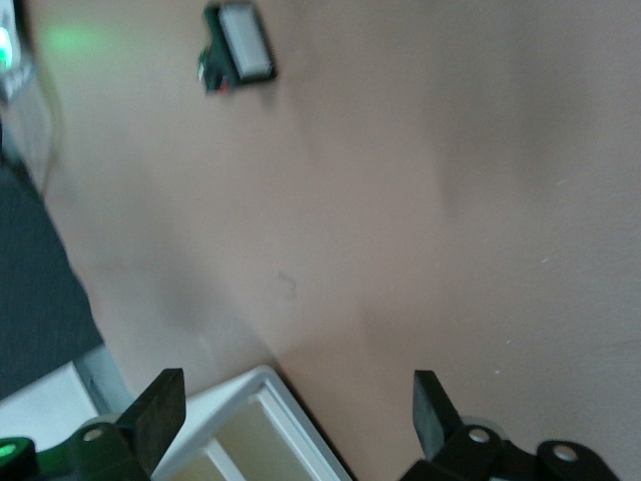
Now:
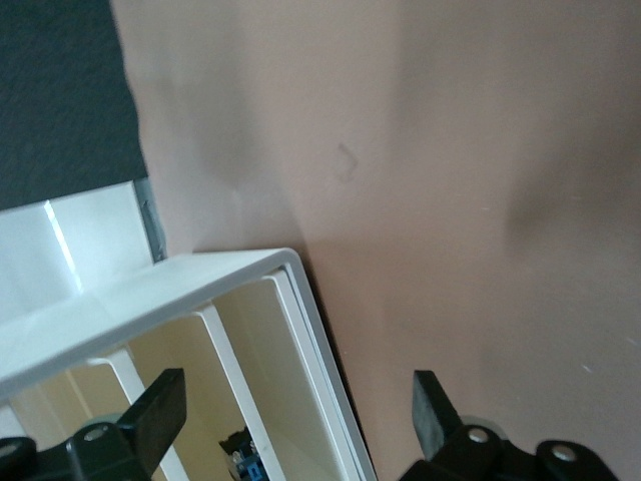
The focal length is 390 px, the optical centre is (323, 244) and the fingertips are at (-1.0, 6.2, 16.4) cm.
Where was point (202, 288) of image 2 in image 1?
[201, 423]
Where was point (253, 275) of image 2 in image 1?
[241, 398]
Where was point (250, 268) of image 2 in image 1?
[237, 392]
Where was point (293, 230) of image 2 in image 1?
[262, 350]
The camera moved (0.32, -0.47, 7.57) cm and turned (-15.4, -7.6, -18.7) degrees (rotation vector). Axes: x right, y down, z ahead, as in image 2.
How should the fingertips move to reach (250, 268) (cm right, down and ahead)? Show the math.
In image 1: (237, 392)
Lens distortion: small, but the shift is too small to rely on once the turn is undone
Estimated depth ~ 31.0 cm
Right of the camera = (x - centre x) * depth / focal length = (250 - 323) * 31.0 / 390 = -5.8 cm
Down from the camera = (y - centre y) * depth / focal length = (268 - 244) * 31.0 / 390 = 1.9 cm
From the fingertips = (right, down, depth) - fingertips = (-5.8, 1.9, 31.0) - (-1.0, 6.2, 16.4) = (-4.8, -4.3, 14.6) cm
Between the fingers? no
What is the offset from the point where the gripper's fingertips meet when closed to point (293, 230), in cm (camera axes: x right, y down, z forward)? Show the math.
In image 1: (262, 350)
Lens distortion: small
Corrected for the turn = (262, 350) rotated by (15.4, 7.6, 18.7) degrees = (302, 228)
Shift in x = 302 - 293 = 9 px, too small to triangulate
Estimated depth ~ 34.5 cm
Right of the camera = (x - centre x) * depth / focal length = (293 - 323) * 34.5 / 390 = -2.7 cm
Down from the camera = (y - centre y) * depth / focal length = (230 - 244) * 34.5 / 390 = -1.2 cm
From the fingertips = (right, down, depth) - fingertips = (-2.7, -1.2, 34.5) - (-1.0, 6.2, 16.4) = (-1.7, -7.4, 18.1) cm
Between the fingers? no
